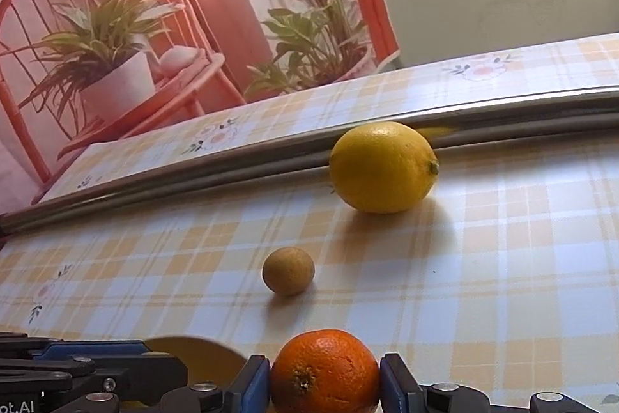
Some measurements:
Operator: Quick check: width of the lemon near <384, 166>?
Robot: approximately 6 centimeters
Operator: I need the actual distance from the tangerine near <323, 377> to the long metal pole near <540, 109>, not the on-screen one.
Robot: approximately 23 centimeters
